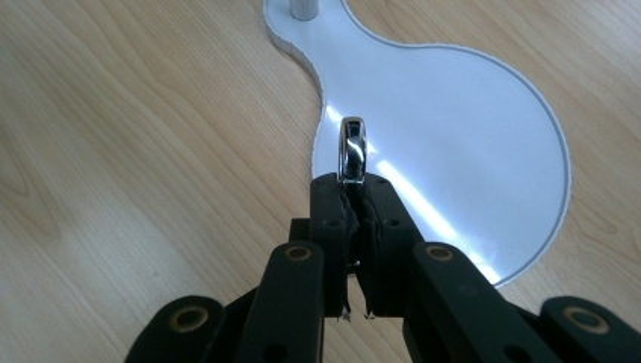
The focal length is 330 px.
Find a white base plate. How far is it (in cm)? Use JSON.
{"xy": [467, 147], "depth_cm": 21.7}
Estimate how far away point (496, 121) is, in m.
0.219
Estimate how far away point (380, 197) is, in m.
0.093
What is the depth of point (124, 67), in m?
0.242
